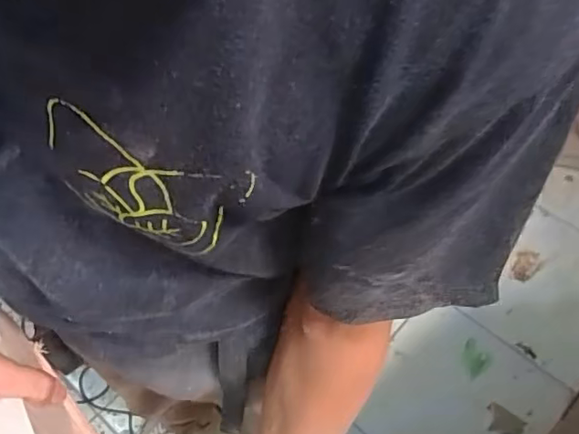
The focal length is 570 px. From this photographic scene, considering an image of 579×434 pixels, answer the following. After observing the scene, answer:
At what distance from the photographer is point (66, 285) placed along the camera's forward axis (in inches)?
13.44

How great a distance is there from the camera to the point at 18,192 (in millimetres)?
284

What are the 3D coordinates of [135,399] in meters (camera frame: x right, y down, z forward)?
(-0.229, 0.271, 0.792)

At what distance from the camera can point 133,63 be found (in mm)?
193

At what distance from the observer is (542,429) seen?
49.90 inches

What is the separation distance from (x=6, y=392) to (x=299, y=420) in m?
0.217

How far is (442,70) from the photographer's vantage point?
197 mm

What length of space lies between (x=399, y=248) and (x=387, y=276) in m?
0.029

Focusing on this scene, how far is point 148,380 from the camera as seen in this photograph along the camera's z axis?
0.523 m

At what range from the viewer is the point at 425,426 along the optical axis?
129.2 cm

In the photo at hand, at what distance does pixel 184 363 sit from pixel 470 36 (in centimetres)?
37.9

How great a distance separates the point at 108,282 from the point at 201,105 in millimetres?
192

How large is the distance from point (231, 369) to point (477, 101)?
339 mm

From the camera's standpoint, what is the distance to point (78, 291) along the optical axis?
1.139ft

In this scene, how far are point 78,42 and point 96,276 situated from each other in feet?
0.639

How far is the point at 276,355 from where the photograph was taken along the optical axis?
452mm

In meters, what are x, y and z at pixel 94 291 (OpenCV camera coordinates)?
(-0.127, 0.049, 0.352)

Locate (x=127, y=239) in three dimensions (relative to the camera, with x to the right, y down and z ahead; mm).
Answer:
(-99, 15, 334)
